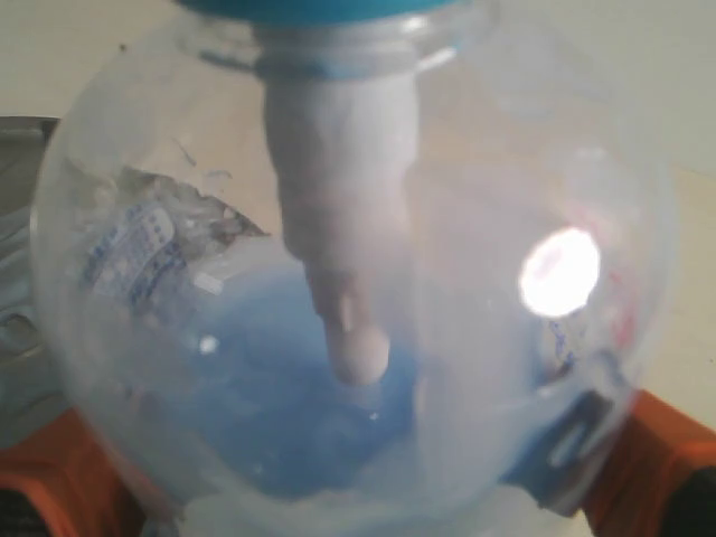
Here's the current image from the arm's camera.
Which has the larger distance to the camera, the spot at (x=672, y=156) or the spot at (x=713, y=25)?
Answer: The spot at (x=672, y=156).
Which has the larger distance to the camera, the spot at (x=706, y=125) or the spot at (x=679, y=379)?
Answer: The spot at (x=706, y=125).
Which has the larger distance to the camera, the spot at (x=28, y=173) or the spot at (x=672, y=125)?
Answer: The spot at (x=672, y=125).
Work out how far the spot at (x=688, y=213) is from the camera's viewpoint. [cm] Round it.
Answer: 40 centimetres.
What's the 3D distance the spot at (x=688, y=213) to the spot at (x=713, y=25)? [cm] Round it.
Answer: 12 centimetres.
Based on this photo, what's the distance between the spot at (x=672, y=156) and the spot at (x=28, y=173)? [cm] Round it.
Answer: 43 centimetres.
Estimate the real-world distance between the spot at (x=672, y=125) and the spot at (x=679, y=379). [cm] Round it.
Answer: 20 centimetres.
